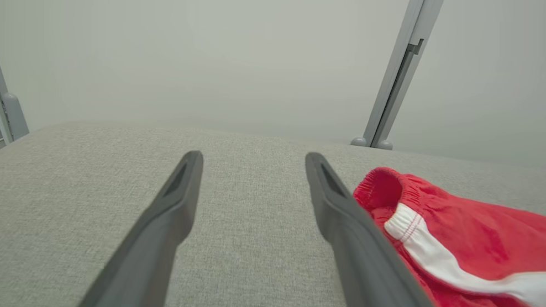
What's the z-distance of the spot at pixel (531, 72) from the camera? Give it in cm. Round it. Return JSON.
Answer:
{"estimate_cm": 62}
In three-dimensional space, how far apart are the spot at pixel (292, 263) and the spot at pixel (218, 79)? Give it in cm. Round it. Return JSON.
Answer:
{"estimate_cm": 54}
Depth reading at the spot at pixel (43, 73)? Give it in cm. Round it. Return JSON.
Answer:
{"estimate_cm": 66}
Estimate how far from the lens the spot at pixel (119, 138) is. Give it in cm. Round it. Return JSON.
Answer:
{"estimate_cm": 37}
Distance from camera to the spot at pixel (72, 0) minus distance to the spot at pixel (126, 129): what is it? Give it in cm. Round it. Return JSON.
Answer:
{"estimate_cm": 18}
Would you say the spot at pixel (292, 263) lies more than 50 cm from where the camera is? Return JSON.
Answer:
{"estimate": false}
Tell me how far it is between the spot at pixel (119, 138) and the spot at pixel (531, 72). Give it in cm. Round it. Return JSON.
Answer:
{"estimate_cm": 88}
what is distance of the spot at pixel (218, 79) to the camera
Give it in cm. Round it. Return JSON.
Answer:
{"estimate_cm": 66}
